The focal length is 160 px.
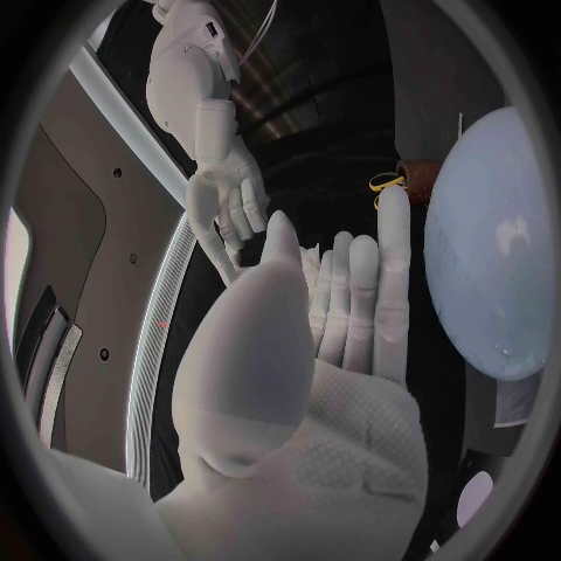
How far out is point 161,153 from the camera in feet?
3.12

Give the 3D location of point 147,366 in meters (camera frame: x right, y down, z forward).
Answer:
(-1.043, 0.529, 0.900)

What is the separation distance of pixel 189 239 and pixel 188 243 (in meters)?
0.04

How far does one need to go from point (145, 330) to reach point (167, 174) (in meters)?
1.04

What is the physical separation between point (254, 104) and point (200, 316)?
1194 mm

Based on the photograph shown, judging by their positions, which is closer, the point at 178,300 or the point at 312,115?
the point at 312,115

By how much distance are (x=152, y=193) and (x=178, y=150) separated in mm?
364

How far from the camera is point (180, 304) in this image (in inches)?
43.93

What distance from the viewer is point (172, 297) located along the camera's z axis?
112.5 cm

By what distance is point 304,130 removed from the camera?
926 millimetres

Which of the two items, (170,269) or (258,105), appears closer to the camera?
(258,105)

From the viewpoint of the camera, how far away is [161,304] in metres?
1.04

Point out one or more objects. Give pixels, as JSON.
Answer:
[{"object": "balloon", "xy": [496, 246]}]

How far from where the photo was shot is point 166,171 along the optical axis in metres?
1.02

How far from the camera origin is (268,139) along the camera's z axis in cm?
100.6

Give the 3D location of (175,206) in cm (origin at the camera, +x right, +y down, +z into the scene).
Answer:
(-92.5, -52.3, 114.1)

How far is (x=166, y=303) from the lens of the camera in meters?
1.08

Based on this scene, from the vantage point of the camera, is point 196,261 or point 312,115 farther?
point 196,261
